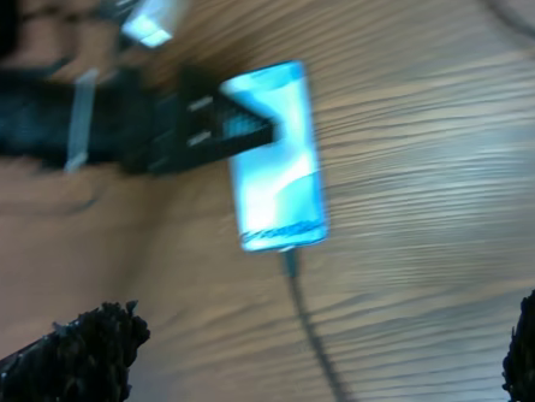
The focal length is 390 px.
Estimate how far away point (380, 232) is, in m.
0.31
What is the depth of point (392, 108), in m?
0.31
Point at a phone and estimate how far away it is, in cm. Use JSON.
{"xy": [275, 169], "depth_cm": 33.9}
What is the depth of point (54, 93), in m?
0.23
